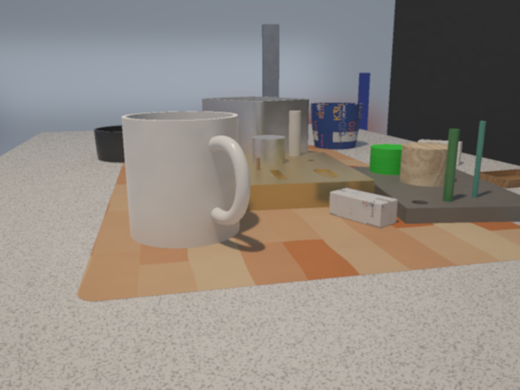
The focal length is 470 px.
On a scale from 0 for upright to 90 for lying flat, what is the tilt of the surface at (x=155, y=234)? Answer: 0 deg
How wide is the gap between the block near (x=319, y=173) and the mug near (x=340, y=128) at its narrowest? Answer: 18.6 cm
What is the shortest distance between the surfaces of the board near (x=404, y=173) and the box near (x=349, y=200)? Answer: 0.7 cm
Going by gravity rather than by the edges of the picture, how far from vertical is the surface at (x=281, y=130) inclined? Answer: 0 deg
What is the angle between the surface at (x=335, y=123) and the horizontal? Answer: 84 deg
